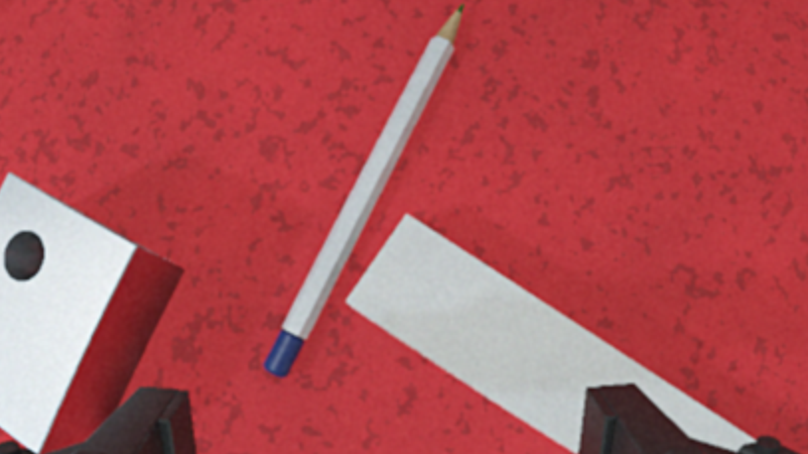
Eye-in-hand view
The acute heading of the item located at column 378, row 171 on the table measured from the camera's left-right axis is 64 deg.
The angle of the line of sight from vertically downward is 13 deg.
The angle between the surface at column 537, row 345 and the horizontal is 0 deg.
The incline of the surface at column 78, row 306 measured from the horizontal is 0 deg.
